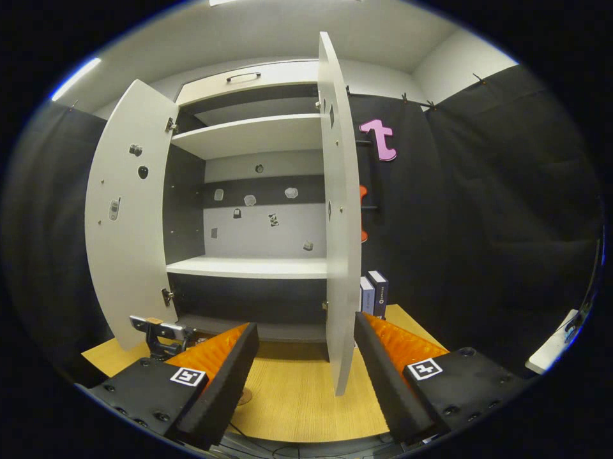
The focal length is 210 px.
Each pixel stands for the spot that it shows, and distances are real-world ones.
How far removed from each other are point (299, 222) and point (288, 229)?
2.00 inches

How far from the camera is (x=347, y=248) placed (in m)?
0.236

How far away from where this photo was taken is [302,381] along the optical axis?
0.429 m

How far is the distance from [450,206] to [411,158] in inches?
13.06

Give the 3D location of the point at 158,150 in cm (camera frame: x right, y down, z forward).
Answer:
(-42.8, -26.6, 43.4)

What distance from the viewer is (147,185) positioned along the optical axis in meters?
0.419

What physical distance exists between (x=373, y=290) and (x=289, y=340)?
12.42 inches

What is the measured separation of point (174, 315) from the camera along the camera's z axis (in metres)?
0.515

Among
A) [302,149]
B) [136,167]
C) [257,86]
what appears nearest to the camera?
[136,167]

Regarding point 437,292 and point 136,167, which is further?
point 437,292

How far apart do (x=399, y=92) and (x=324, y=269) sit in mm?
1320

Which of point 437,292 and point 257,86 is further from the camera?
point 437,292

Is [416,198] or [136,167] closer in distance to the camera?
[136,167]

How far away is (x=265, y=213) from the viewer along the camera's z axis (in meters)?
0.743

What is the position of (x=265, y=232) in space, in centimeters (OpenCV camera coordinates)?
(-15.3, 1.2, 74.7)

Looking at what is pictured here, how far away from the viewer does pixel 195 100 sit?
467mm

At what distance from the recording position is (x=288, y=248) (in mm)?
740

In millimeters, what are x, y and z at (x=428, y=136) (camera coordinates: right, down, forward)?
(654, -563, 834)

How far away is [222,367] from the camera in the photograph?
0.074 m

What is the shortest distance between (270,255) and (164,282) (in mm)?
401

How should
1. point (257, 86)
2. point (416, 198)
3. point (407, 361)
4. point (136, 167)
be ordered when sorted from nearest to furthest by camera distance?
point (407, 361) < point (136, 167) < point (257, 86) < point (416, 198)

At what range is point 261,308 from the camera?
71.0cm

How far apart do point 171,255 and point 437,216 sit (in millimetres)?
1134
